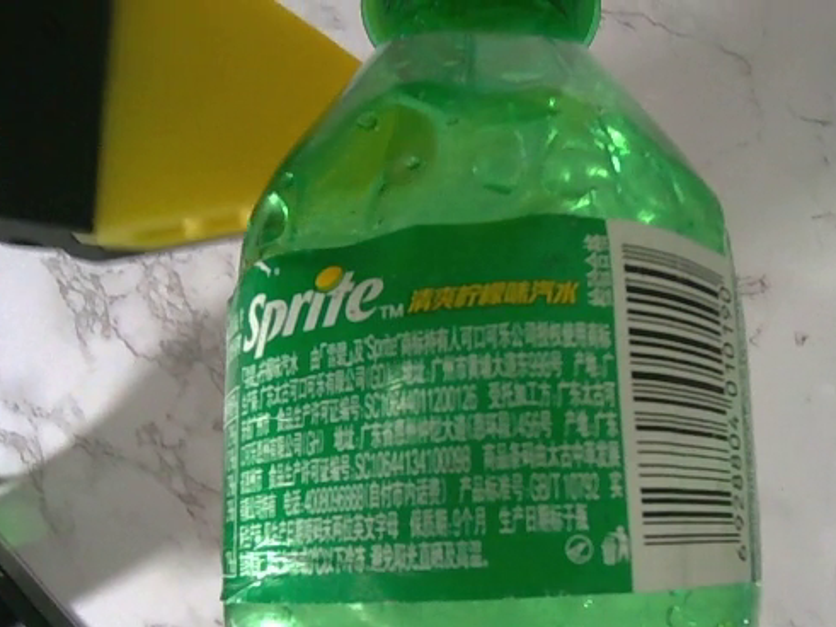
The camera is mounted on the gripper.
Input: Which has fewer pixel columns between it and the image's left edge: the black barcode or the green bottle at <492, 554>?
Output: the green bottle
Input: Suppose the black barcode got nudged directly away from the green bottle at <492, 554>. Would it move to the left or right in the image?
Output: right
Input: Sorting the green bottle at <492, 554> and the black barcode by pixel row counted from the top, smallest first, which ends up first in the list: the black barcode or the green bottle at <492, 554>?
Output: the black barcode
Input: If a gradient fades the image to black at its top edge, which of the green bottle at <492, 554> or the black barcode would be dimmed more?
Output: the black barcode
